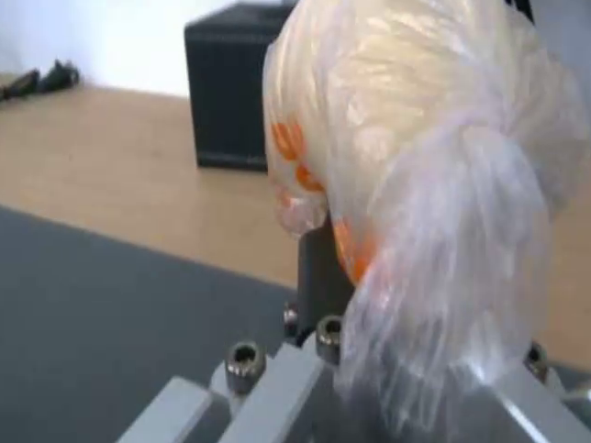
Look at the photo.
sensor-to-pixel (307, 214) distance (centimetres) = 15.0
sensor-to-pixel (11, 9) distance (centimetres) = 65.9
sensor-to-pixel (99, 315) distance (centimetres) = 27.2
